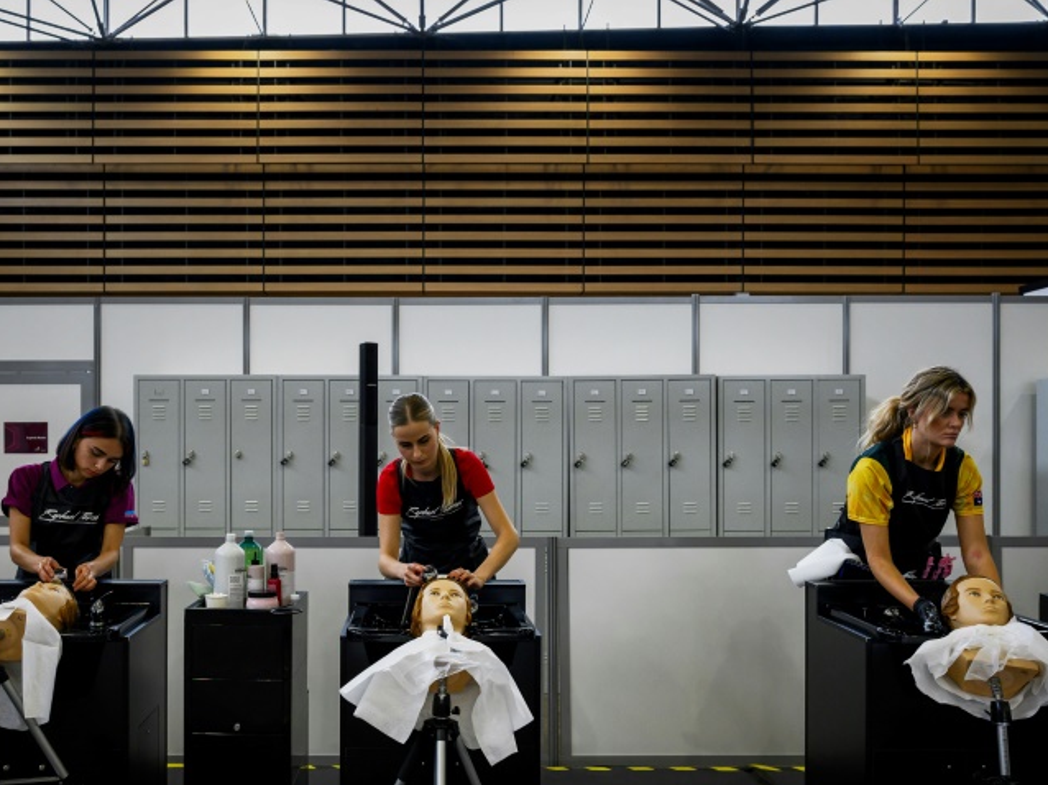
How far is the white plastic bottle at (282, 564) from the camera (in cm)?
342.8
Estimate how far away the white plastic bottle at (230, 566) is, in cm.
322.9
